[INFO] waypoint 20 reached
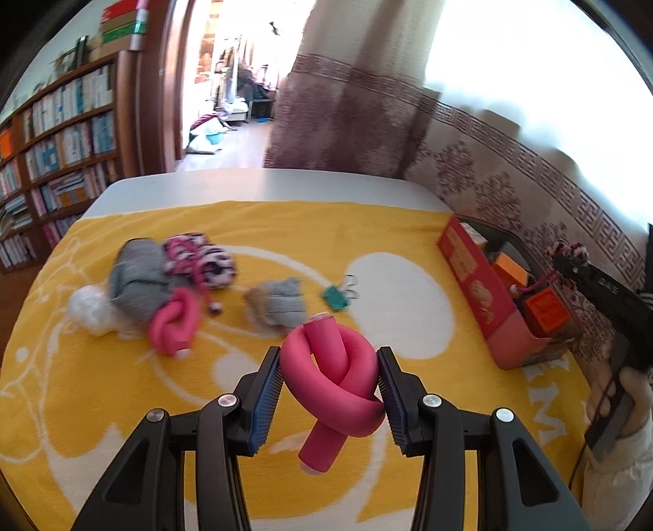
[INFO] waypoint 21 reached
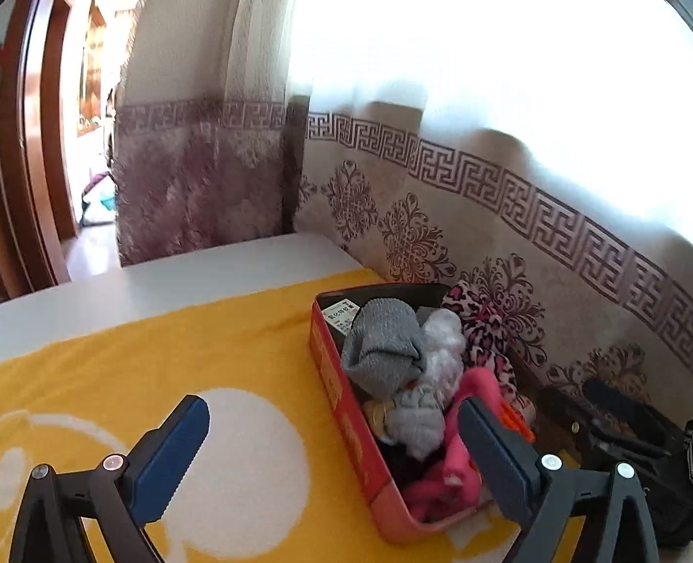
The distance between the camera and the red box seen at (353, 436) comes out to twenty centimetres.
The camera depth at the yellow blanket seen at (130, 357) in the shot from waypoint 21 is twenty-six centimetres.
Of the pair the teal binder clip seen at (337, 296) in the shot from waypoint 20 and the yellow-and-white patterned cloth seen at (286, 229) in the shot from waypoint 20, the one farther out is the yellow-and-white patterned cloth.
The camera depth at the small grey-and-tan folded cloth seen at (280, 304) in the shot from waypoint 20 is nineteen centimetres.
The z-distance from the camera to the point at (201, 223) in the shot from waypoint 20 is twenty-nine centimetres.
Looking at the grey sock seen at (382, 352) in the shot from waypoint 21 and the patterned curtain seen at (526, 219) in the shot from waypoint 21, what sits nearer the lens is the grey sock.
